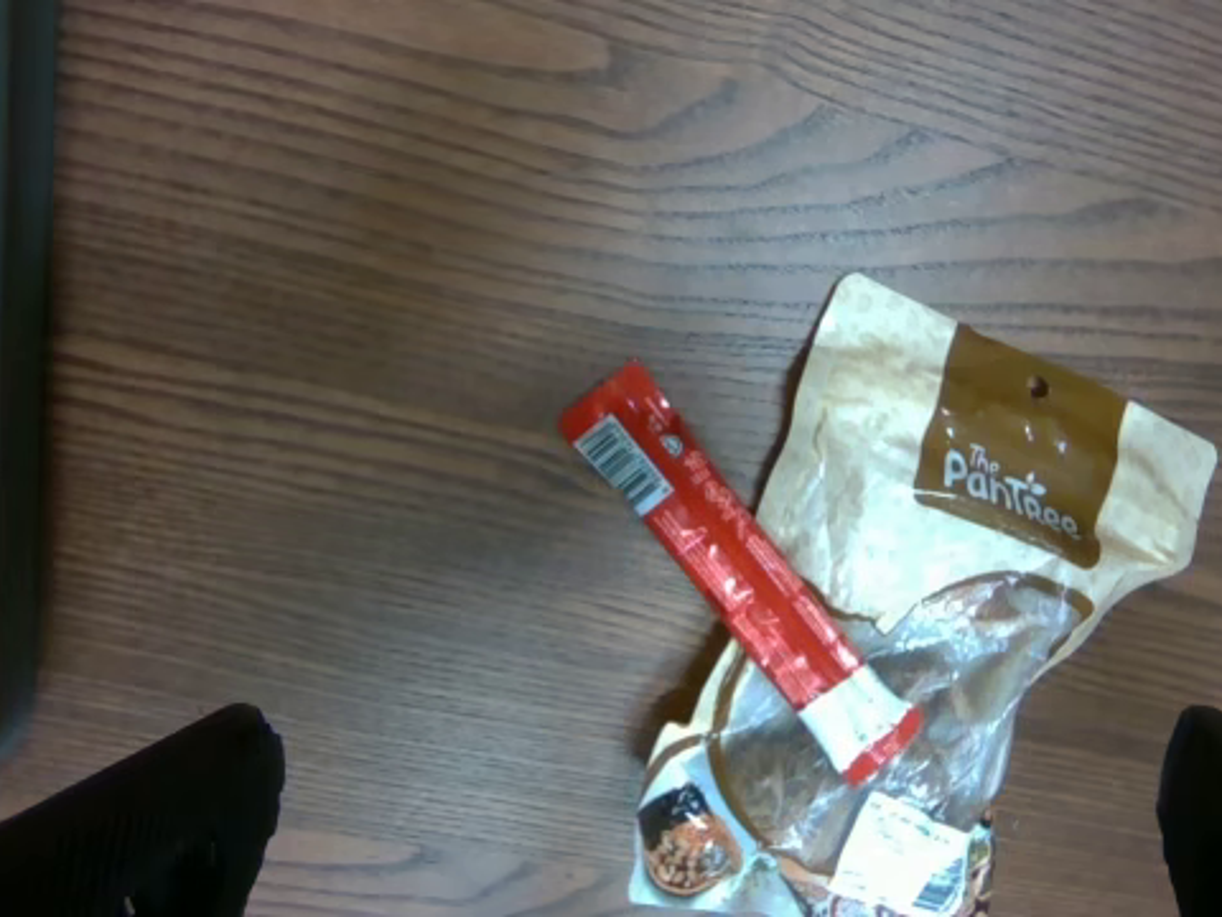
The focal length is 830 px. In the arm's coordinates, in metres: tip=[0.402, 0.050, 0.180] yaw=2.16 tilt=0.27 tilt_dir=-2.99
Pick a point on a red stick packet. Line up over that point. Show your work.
Red stick packet: at (622, 429)
Where the gripper would land: (643, 449)
Error right in the picture ≈ -0.007 m
Error up in the picture ≈ 0.006 m
Picture right, in the arm's axes = (cos(yaw), sin(yaw)) = (cos(2.16), sin(2.16)) = (-0.556, 0.831)
Picture up, in the arm's axes = (-sin(yaw), cos(yaw)) = (-0.831, -0.556)
Move = error right × picture right + error up × picture up = -0.007 × (-0.556, 0.831) + 0.006 × (-0.831, -0.556) = (-0.001, -0.009) m
Target = tip + move = (0.402, 0.050) + (-0.001, -0.009) = (0.401, 0.041) m
Length of the move = √((-0.001)² + (-0.009)²) = 0.009 m
Lined up before the move (within 0.02 m)? 0.009 < 0.02, so yes
